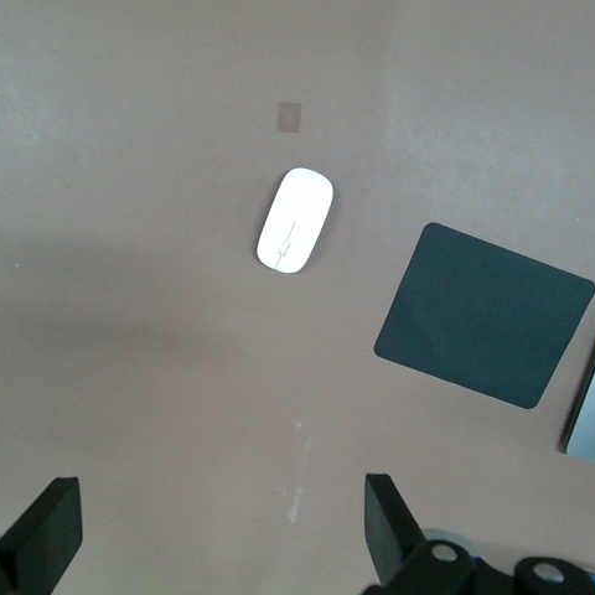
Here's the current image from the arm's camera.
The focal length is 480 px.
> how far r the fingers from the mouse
It measures 395 mm.
